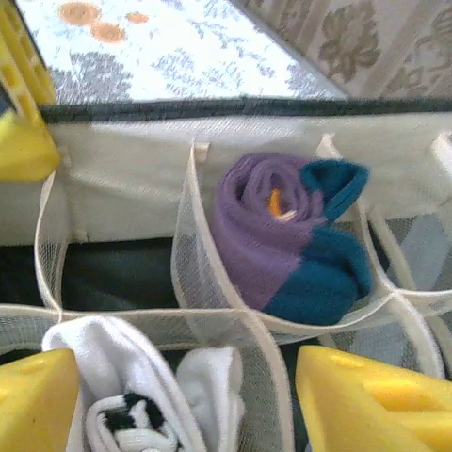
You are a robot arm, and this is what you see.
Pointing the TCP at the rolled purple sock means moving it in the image up.
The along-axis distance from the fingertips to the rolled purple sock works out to 0.050 metres.
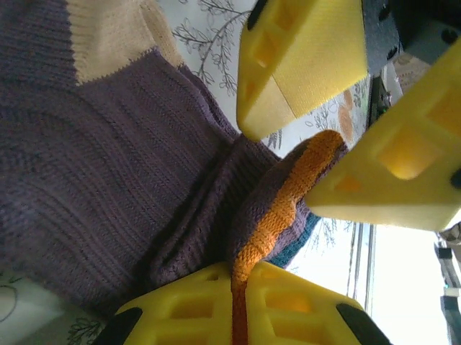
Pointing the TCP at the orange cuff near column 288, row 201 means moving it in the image up.
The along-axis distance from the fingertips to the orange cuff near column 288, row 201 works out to 0.006 metres.
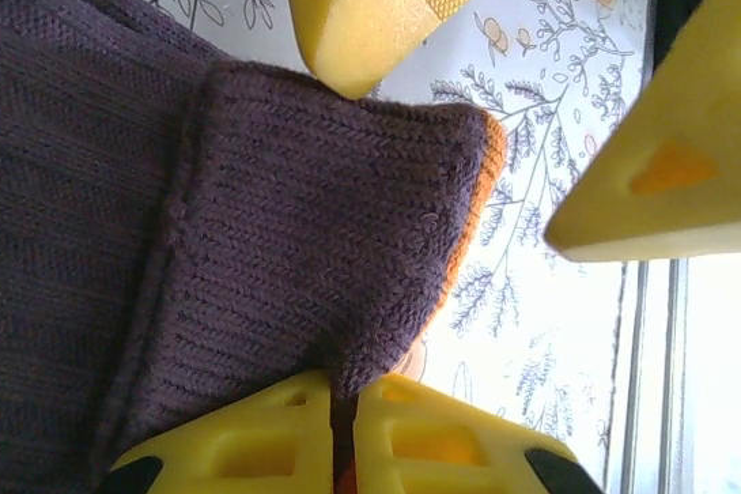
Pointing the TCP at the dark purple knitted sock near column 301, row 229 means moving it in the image up.
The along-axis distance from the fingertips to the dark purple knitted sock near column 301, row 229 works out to 0.008 metres.
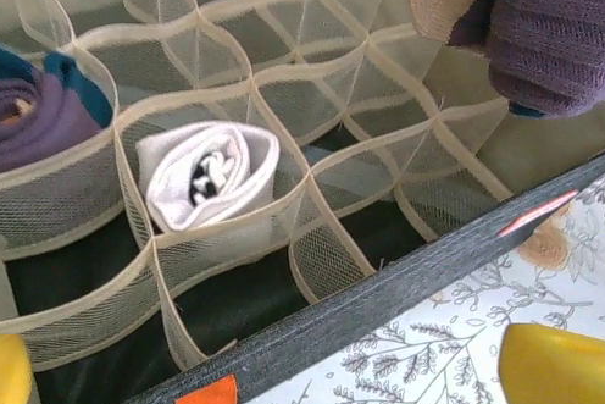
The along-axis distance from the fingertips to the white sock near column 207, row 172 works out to 0.130 metres.
